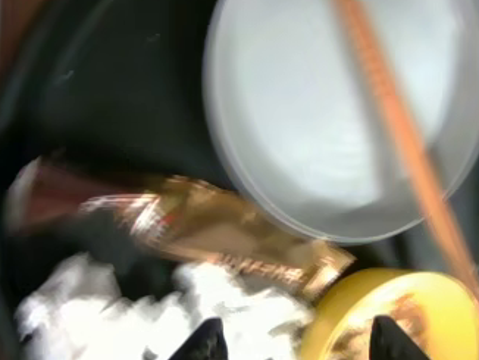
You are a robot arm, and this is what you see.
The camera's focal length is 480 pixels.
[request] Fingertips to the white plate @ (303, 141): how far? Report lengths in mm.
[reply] Approx. 186 millimeters.
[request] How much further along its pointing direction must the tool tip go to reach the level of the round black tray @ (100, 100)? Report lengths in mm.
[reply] Approx. 147 millimeters.
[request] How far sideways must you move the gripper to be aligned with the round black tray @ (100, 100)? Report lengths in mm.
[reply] Left by 95 millimeters.
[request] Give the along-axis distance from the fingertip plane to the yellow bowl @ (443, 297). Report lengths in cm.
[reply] Approx. 16.1 centimeters.
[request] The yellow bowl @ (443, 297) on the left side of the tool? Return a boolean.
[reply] False
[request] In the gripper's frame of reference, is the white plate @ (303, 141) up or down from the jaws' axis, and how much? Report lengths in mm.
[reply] Down by 32 millimeters.
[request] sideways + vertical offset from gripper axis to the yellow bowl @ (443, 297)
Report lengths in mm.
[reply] Right by 88 millimeters, down by 128 millimeters.
